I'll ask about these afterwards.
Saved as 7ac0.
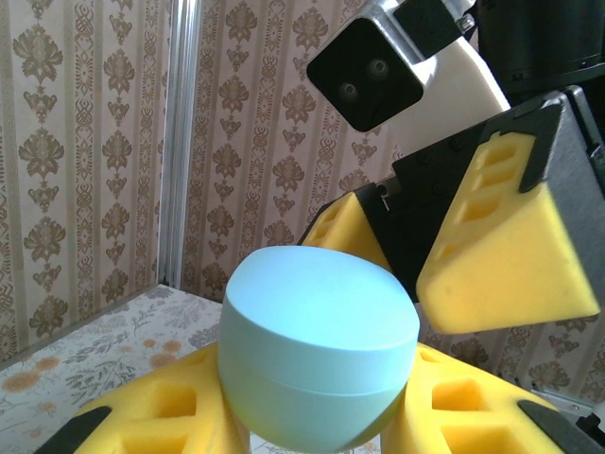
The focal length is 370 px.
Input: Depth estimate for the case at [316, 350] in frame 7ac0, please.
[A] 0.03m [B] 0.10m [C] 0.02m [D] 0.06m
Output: [D]
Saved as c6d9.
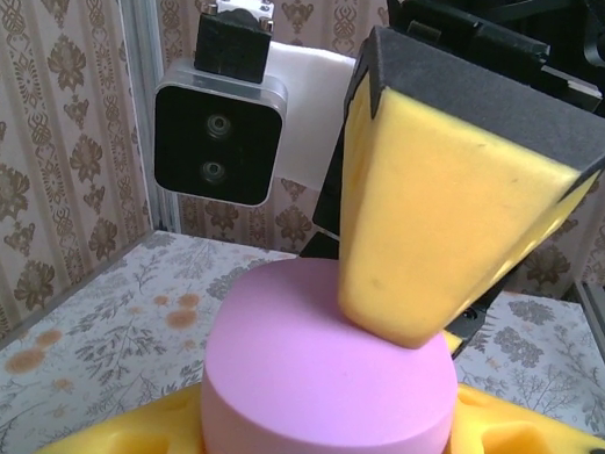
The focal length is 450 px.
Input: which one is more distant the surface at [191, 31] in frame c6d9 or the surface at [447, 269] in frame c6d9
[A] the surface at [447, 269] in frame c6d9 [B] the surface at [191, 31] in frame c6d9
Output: [B]
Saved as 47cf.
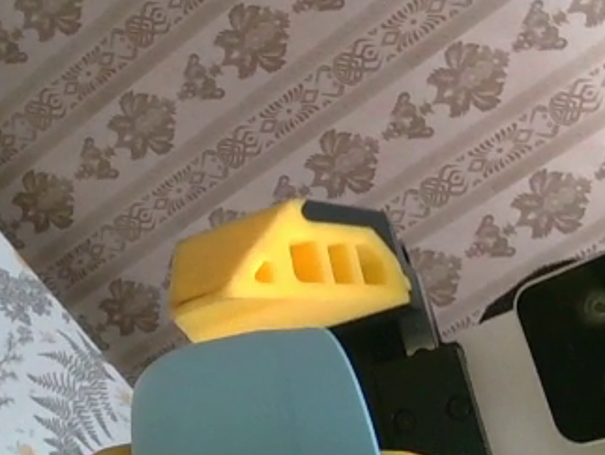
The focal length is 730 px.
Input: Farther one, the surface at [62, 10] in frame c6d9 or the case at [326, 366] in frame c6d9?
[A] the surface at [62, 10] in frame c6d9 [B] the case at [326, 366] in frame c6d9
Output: [A]
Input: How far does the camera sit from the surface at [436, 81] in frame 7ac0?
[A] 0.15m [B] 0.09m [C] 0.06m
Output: [A]
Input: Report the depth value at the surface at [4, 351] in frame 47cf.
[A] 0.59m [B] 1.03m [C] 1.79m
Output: [A]
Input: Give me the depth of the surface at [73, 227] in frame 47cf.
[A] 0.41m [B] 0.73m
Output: [B]
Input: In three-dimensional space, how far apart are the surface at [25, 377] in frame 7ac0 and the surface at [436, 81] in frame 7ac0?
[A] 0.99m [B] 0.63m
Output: [B]
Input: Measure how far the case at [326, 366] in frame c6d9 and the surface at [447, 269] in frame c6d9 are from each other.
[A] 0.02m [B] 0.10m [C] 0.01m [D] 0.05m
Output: [A]
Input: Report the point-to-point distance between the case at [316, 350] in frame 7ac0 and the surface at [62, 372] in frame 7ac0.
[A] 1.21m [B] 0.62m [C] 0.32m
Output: [B]
